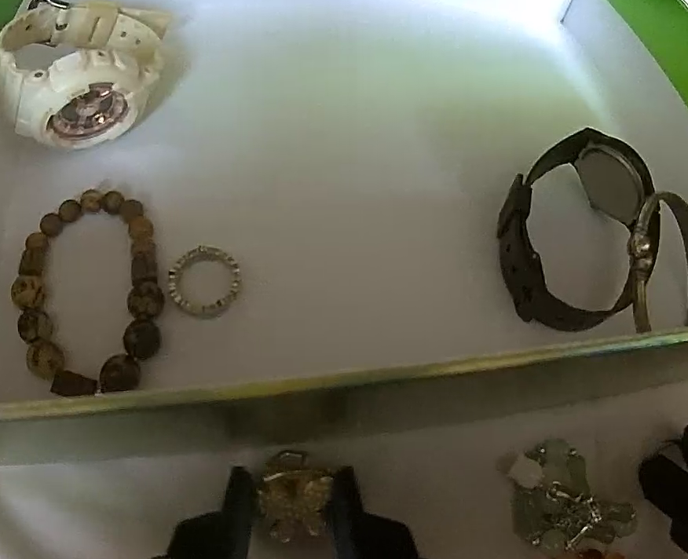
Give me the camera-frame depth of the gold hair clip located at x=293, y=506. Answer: Roughly 11.0 centimetres from the viewpoint.
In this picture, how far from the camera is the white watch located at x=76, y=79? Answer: Approximately 12.3 centimetres.
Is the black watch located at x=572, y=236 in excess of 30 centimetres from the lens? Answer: No
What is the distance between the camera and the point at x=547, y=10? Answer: 22.2 centimetres, roughly.
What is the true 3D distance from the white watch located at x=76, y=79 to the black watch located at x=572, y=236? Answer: Roughly 17.4 centimetres.
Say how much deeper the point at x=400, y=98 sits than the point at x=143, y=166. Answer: Close to 2.6 centimetres.
